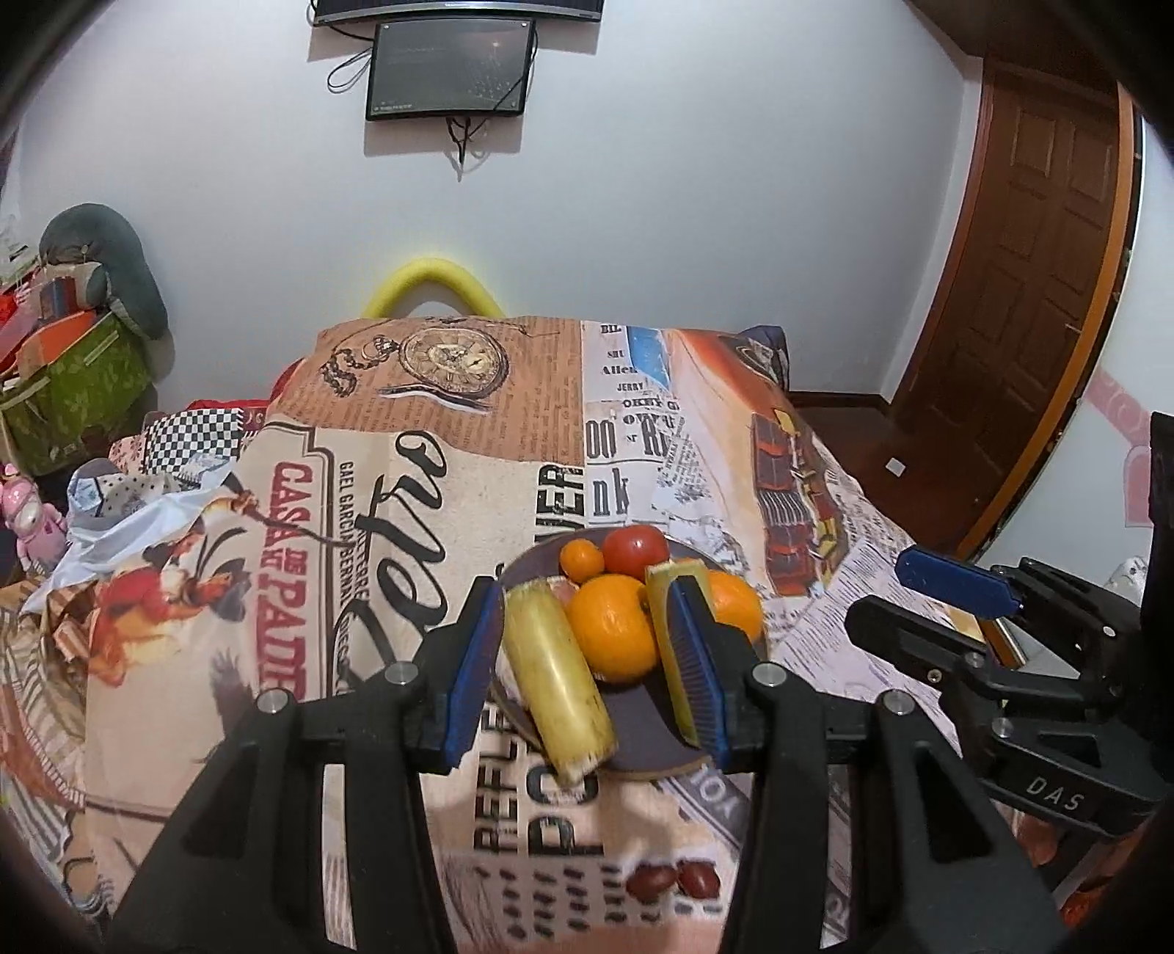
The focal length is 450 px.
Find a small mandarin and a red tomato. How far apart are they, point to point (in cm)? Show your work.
Small mandarin: pixel (580, 559), depth ~ 30.5 cm
Red tomato: pixel (636, 551), depth ~ 29.8 cm
Difference across the image ~ 3.8 cm
Depth difference = 30.5 - 29.8 = 0.7 cm
Straight-line distance = sqrt(difference across the image**2 + depth difference**2) = sqrt(3.8**2 + 0.7**2) = 3.9 cm
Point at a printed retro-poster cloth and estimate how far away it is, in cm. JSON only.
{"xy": [412, 470], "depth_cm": 35.8}
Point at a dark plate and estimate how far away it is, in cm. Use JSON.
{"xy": [646, 744], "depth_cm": 23.0}
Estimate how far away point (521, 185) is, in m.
1.020
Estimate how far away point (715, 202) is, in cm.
117.2
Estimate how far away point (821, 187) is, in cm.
118.5
